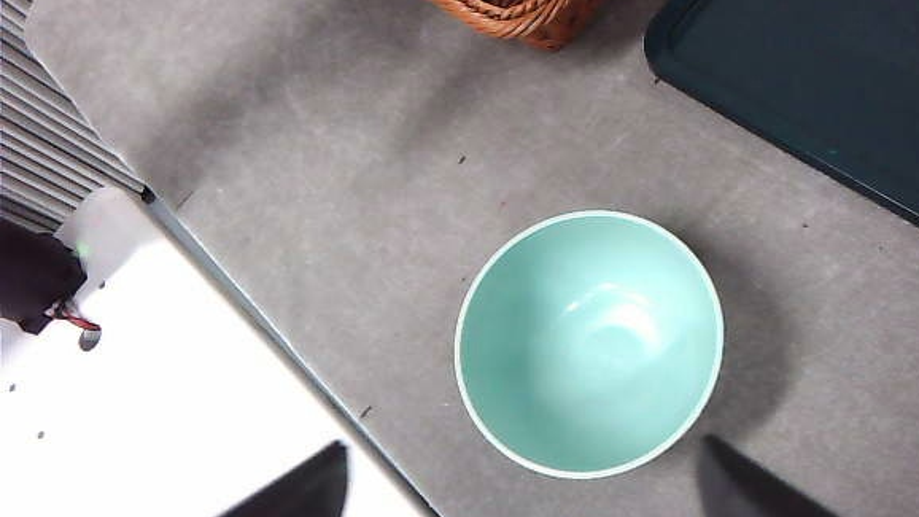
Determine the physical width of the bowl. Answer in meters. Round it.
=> 0.12 meters
